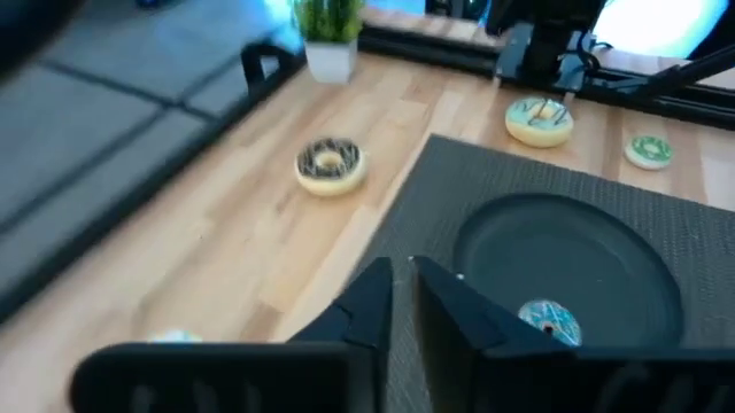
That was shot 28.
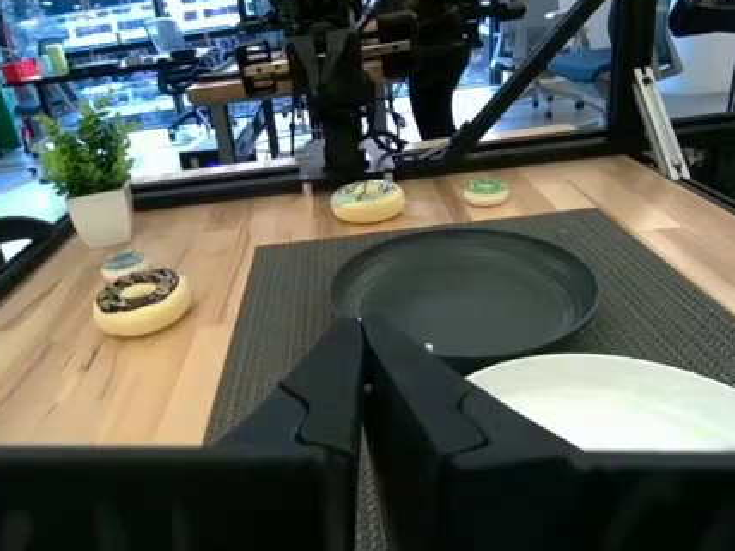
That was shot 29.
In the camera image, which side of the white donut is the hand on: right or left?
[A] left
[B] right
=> B
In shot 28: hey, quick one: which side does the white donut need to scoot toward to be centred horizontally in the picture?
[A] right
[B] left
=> B
